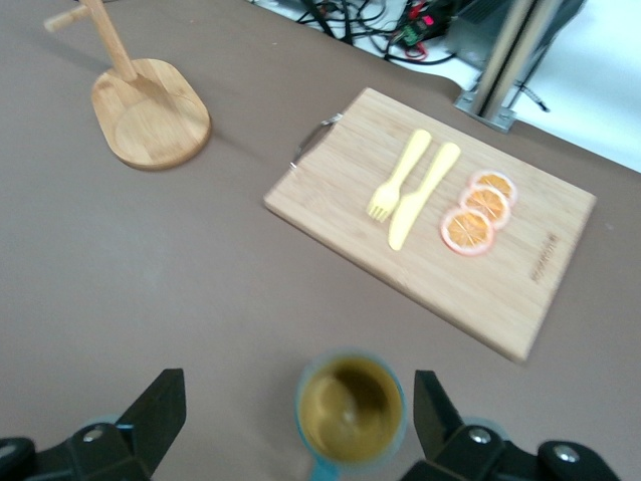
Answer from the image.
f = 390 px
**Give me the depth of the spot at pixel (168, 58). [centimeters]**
That's 61.2 cm.

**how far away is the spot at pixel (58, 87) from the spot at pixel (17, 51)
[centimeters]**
Approximately 11.7 cm.

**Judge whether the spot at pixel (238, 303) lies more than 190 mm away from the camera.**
yes

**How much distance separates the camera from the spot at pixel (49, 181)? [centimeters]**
About 49.8 cm.

